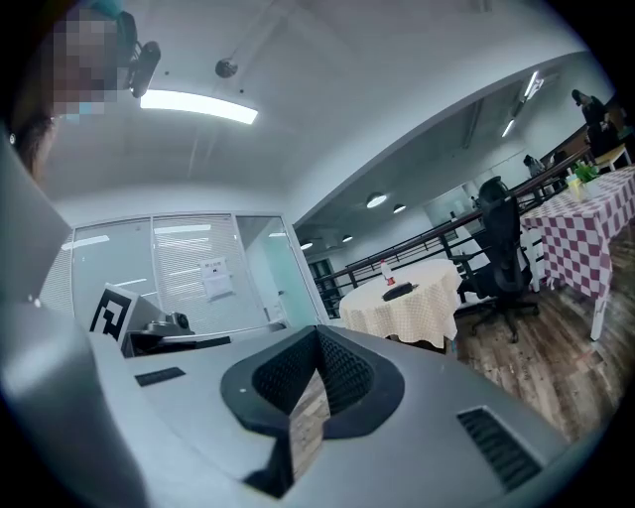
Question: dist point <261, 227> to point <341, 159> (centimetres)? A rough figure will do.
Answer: That's roughly 171 cm.

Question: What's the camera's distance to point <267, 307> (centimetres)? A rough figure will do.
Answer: About 215 cm from the camera.

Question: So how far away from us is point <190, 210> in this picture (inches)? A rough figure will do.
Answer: Somewhere near 66 in.

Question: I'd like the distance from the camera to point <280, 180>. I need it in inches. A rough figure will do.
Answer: About 121 in.

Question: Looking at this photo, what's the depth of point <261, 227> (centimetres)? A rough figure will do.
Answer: 246 cm, roughly.

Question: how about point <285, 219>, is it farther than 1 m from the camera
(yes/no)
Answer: yes

